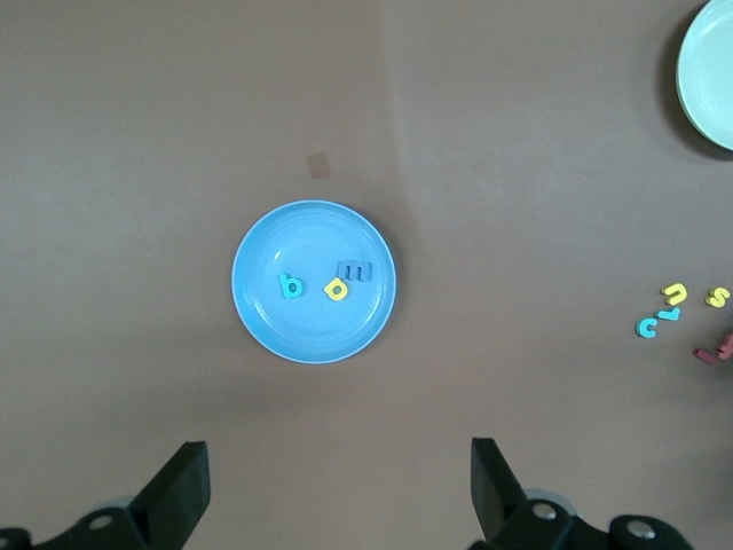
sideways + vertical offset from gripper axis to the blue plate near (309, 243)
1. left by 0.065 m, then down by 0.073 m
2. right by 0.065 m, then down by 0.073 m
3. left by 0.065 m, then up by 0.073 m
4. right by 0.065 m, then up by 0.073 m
3
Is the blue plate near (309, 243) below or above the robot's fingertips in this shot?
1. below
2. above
2
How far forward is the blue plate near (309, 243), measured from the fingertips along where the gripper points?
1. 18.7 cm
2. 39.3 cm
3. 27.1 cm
2
